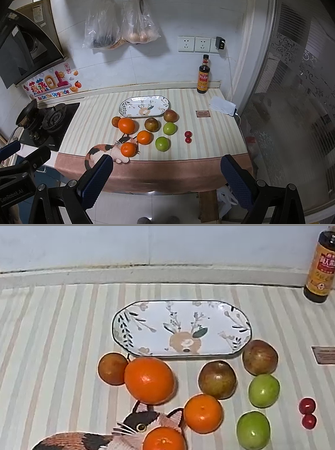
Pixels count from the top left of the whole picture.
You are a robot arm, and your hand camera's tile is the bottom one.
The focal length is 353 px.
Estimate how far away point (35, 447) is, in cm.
54.8
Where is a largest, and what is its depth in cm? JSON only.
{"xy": [149, 379], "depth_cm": 55.9}
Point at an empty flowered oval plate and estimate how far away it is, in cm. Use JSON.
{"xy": [132, 326], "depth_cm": 70.4}
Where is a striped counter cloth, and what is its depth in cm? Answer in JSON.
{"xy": [40, 367], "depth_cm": 65.5}
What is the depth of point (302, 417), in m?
0.56
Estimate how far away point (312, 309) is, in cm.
74.2
